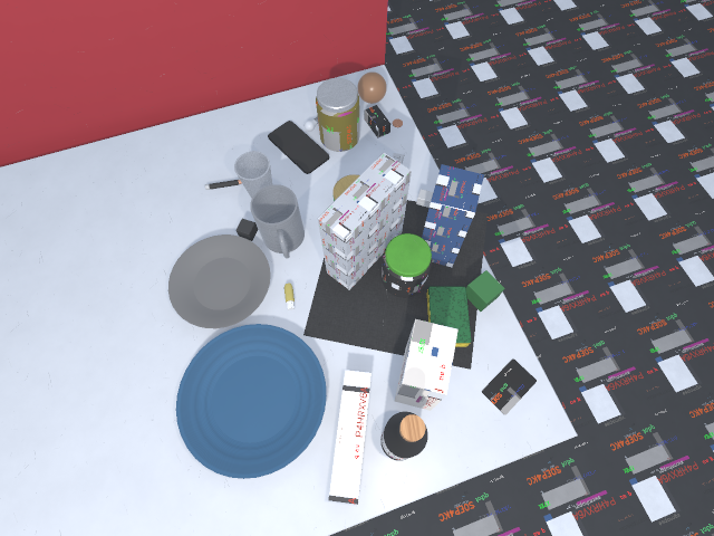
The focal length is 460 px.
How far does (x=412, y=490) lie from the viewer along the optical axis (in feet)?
2.374

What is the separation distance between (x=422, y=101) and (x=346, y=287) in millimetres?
1706

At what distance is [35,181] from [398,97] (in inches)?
32.25

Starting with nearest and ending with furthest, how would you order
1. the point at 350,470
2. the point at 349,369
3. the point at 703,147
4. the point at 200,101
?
the point at 350,470, the point at 349,369, the point at 200,101, the point at 703,147

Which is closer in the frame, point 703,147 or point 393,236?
point 393,236

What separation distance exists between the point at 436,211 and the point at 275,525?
21.65 inches

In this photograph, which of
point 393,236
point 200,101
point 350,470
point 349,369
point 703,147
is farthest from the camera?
point 703,147

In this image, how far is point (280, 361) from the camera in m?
0.806

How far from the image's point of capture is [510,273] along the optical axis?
1.894 meters

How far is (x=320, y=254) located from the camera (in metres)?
0.898

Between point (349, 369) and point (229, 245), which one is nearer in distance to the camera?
point (349, 369)

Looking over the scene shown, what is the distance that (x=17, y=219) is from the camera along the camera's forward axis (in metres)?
0.939

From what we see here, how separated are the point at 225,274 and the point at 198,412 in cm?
25.7

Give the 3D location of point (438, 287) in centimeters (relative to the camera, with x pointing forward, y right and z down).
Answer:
(83.3, 15.0, 3.6)

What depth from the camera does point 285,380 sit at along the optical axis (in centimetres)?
79.4

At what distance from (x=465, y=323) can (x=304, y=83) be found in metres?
0.700

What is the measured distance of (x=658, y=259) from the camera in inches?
75.25

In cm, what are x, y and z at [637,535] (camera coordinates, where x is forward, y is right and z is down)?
(150.0, 92.2, 87.8)

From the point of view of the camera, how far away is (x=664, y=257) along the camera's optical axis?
6.284 feet

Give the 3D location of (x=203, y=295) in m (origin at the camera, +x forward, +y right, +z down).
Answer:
(0.861, -0.289, 0.052)

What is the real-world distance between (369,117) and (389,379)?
562 millimetres

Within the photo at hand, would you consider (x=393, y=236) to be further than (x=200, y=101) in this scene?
No

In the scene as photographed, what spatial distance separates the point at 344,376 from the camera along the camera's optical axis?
76.3 cm
